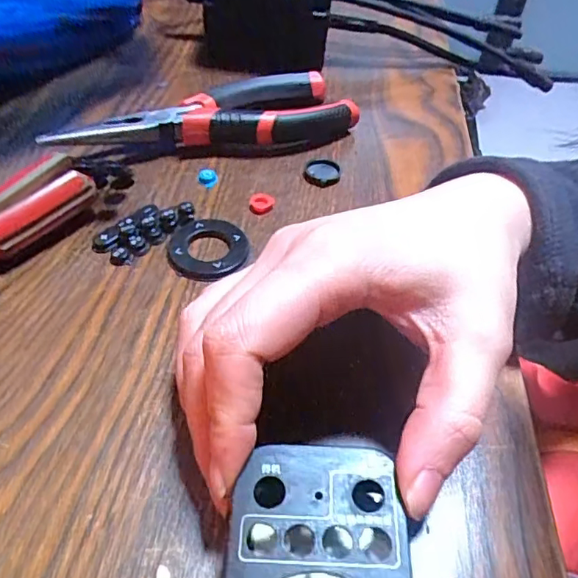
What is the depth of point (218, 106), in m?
0.268
